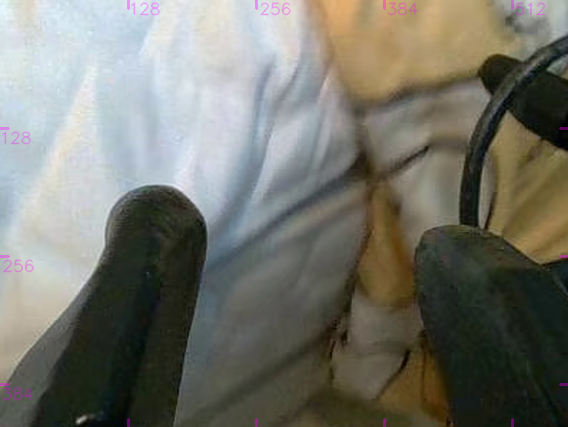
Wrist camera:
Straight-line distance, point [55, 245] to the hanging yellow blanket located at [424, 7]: 0.229 meters.
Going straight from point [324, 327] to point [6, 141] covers 0.314 meters.
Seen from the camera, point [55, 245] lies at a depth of 0.232 meters.
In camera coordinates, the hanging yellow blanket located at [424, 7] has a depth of 0.321 meters.
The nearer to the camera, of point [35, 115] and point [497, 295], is point [497, 295].
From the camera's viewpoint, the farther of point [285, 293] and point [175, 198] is point [285, 293].
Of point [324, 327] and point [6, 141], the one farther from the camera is point [324, 327].
